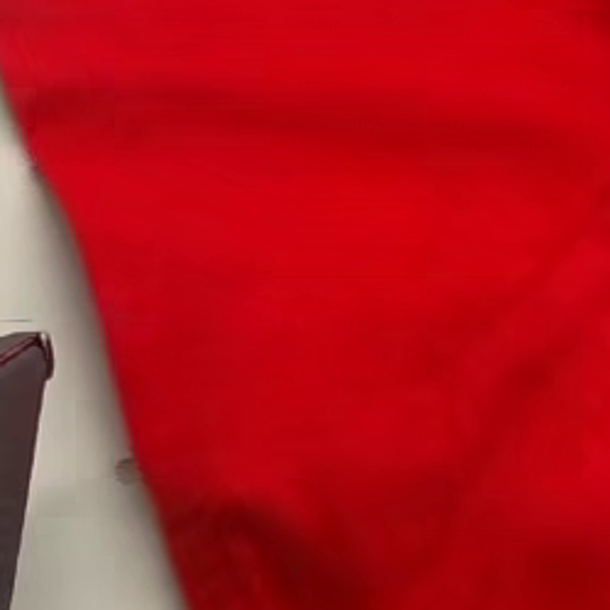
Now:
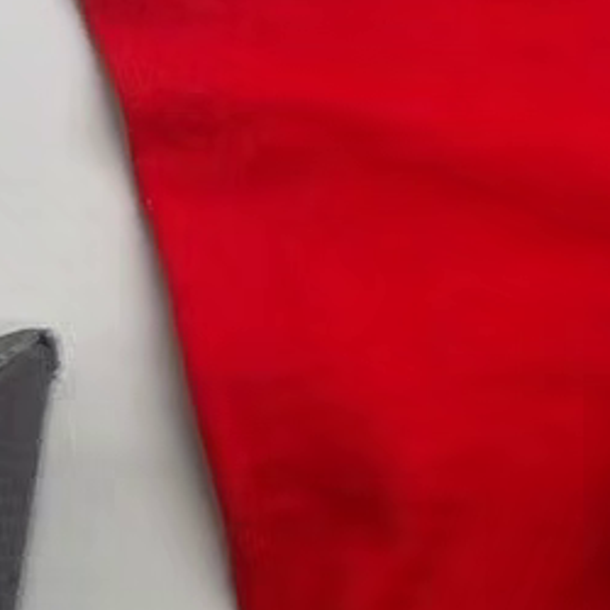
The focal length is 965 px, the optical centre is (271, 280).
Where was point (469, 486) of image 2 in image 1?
[324, 370]
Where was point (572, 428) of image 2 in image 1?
[399, 321]
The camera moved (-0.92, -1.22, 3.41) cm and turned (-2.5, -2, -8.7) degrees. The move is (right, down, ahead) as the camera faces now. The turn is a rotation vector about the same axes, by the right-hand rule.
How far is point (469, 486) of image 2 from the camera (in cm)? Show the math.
Same point in image 1: (324, 370)
Lens distortion: small
With the camera's turn undone = (324, 370) rotated by (2.5, 2, 8.7) degrees = (346, 338)
Parallax in y = 338 - 486 = -148 px
Pixels from centre = 338 - 280 = 58 px
Depth = (focal length · move down - pixels from centre · move ahead) / parallax = (965 · (-1.22) - 58 · 3.41) / (-148) = (-1177.3 - 197.78) / (-148) = -1375.08 / (-148) = 9.3 cm
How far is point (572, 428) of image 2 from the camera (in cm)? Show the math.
Same point in image 1: (399, 321)
Lens distortion: small
With the camera's turn undone = (399, 321) rotated by (2.5, 2, 8.7) degrees = (429, 301)
Parallax in x = 429 - 572 = -143 px
Pixels from centre = 429 - 271 = 158 px
Depth = (focal length · move right - pixels from centre · move ahead) / parallax = (965 · (-0.92) - 158 · 3.41) / (-143) = (-887.8 - 538.78) / (-143) = -1426.58 / (-143) = 10.0 cm
